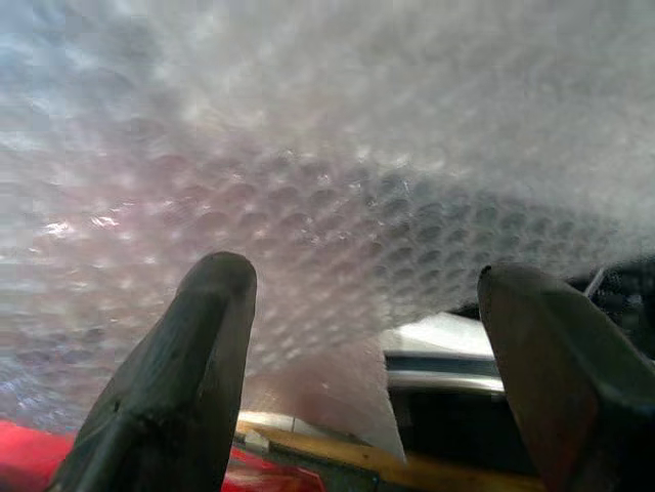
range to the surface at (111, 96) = 8.4 centimeters.
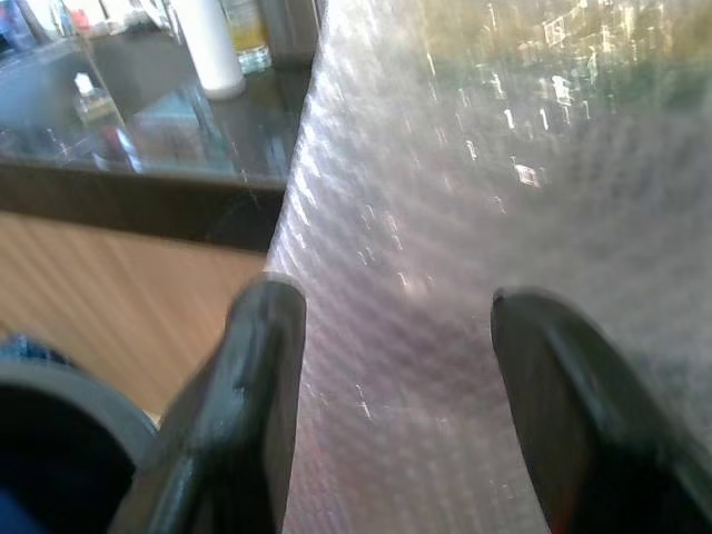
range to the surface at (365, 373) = 16.0 centimeters.
